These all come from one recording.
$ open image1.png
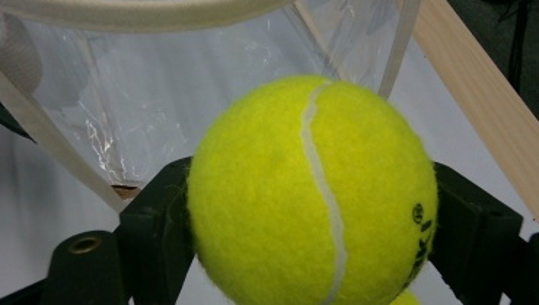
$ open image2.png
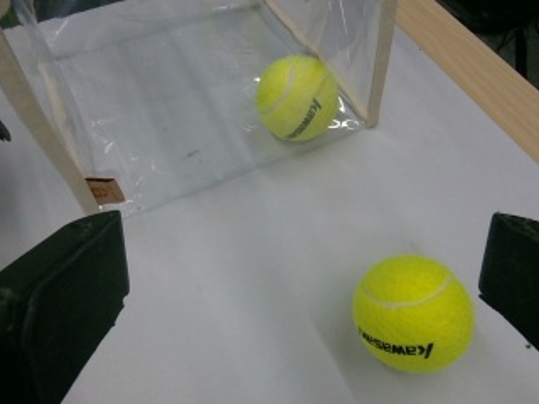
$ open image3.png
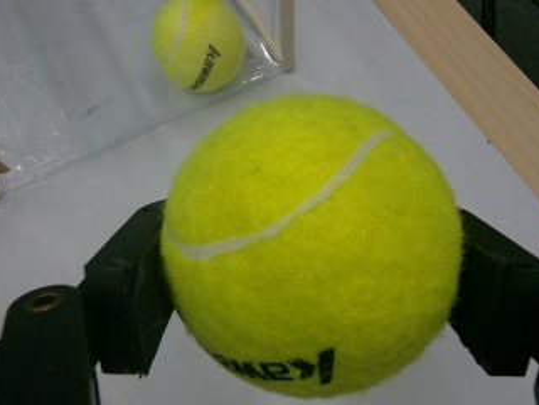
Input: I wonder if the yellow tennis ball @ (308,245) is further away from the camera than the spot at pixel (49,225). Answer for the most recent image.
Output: No
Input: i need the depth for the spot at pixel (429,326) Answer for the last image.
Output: 6.7 centimetres
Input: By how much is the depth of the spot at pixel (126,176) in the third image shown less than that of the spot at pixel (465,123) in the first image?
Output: 6.1 centimetres
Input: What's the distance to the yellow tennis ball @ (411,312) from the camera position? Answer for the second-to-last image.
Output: 18.7 centimetres
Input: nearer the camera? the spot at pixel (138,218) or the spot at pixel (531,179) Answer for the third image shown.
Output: The spot at pixel (138,218)
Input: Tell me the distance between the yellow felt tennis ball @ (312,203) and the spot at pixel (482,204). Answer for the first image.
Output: 4.0 centimetres
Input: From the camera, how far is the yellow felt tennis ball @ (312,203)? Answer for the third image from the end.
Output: 6.1 centimetres
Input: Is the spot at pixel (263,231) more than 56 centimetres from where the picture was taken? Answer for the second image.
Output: No
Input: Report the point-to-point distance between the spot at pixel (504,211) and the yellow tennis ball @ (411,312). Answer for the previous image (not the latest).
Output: 15.9 centimetres
